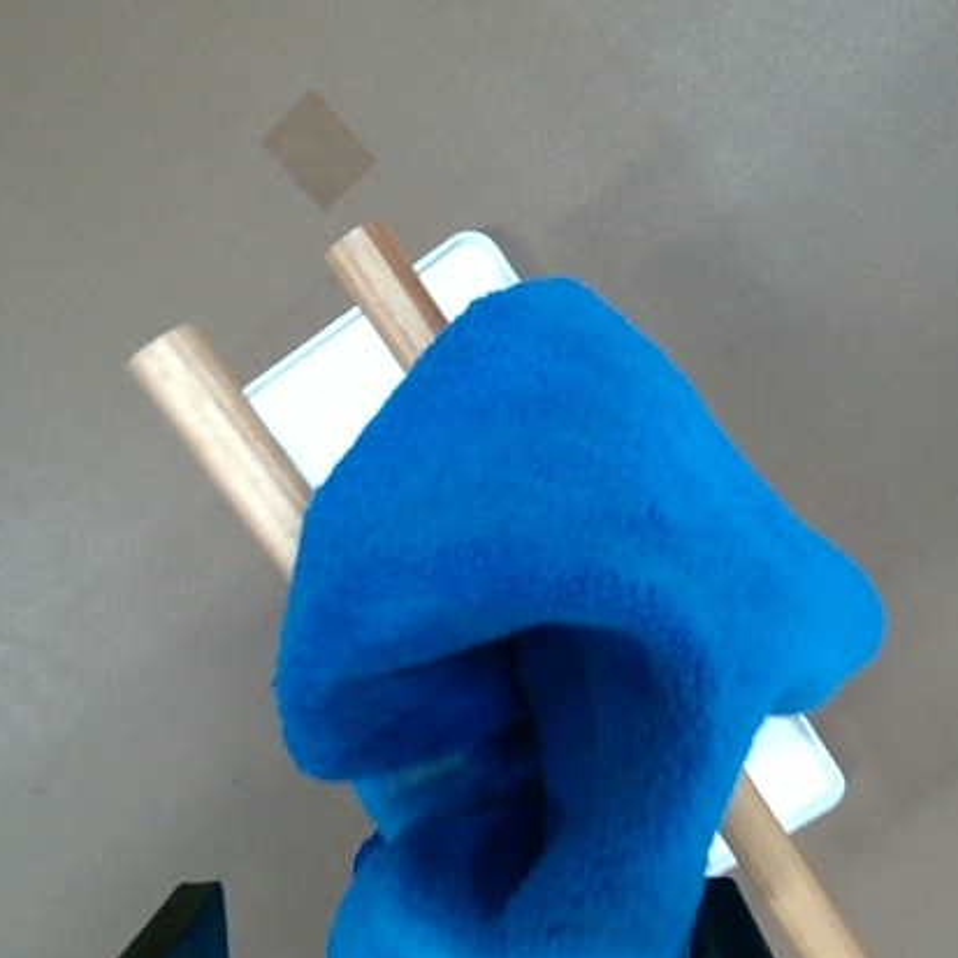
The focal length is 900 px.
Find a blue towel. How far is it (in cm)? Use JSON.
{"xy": [560, 745], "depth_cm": 14.7}
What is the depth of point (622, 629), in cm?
12.8
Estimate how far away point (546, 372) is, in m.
0.151
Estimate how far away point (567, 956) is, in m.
0.136
